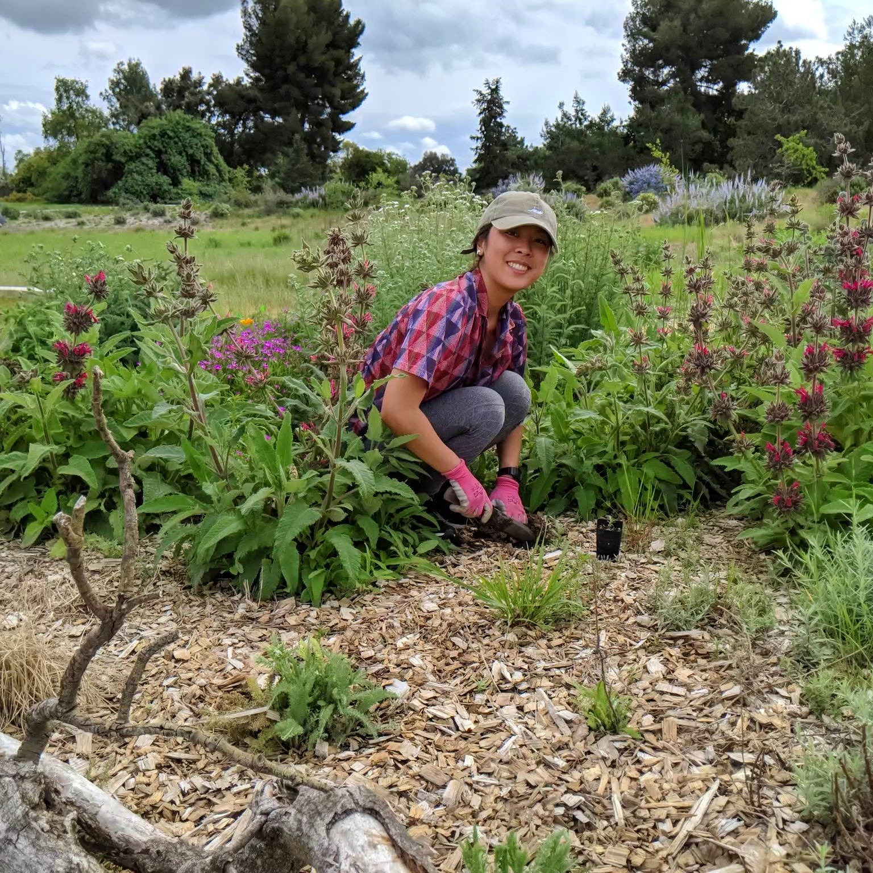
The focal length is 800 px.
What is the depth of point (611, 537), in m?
3.10
